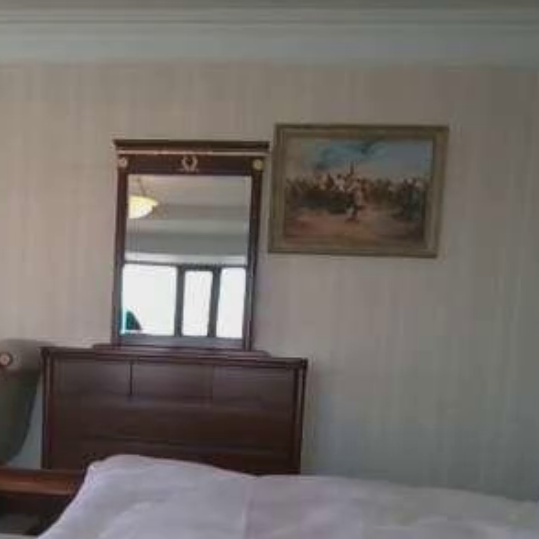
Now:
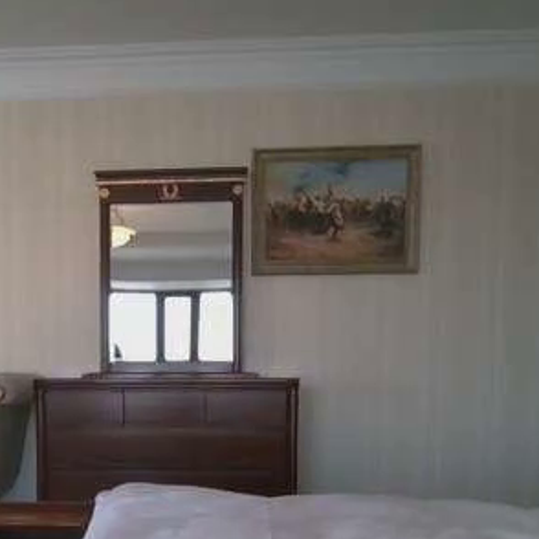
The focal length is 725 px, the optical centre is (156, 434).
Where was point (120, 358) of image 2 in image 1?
[132, 330]
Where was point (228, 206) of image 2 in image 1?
[247, 181]
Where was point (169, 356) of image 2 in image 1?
[180, 330]
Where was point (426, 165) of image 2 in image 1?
[451, 148]
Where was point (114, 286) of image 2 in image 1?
[128, 258]
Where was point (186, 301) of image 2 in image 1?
[202, 276]
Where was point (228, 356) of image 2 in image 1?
[239, 333]
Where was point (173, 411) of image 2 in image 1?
[179, 386]
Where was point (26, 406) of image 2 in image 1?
[35, 373]
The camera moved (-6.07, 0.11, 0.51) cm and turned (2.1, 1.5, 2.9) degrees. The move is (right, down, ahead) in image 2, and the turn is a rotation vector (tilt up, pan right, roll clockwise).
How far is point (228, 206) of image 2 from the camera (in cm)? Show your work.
Match in image 1: (247, 181)
Lens distortion: small
Corrected for the turn = (247, 181) rotated by (-2.1, -1.5, -2.9) degrees = (215, 207)
Parallax in x = 215 - 228 = -13 px
Pixels from centre = 215 - 156 = 59 px
Depth = (focal length * move right - pixels from centre * move ahead) / parallax = (725 * (-6.07) - 59 * 0.51) / (-13) = (-4400.75 - 30.09) / (-13) = -4430.84 / (-13) = 340.8 cm
